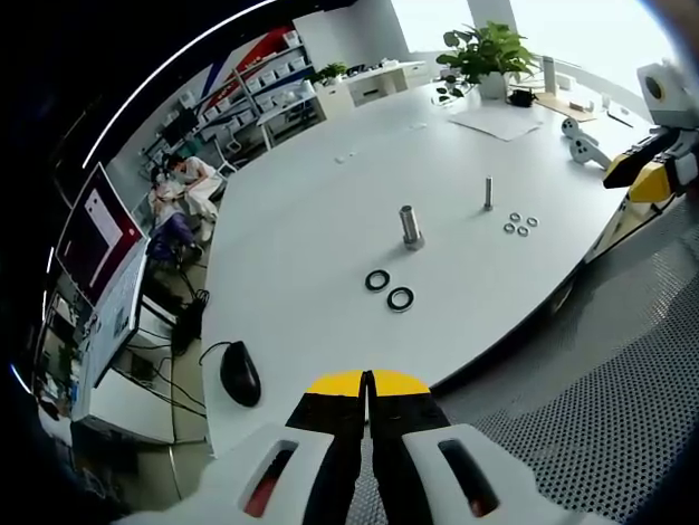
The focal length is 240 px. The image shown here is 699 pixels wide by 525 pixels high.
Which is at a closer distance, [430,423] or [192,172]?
[430,423]

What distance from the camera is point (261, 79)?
3.558 meters

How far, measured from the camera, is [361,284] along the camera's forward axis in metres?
0.341

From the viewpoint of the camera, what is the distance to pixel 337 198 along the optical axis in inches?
20.05

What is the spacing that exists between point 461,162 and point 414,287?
1.067 feet

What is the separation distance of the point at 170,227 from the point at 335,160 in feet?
7.488

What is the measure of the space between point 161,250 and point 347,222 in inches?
102.21

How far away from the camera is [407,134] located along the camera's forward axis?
2.014 feet

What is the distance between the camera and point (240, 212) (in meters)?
0.682

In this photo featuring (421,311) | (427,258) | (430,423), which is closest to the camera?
(430,423)

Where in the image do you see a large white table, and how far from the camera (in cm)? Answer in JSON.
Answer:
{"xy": [326, 208], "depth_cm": 49.8}

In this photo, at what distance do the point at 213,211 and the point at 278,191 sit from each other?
2065 millimetres

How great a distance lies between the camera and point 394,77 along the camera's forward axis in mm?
2650

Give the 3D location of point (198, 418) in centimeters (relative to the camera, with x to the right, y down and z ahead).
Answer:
(-108.3, 107.3, 112.9)

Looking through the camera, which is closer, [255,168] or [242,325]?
[242,325]

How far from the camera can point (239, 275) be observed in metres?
0.473

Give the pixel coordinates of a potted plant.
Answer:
[481, 50]

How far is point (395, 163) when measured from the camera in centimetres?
52.1

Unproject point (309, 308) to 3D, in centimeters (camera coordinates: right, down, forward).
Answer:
(-6.0, 6.9, 34.9)
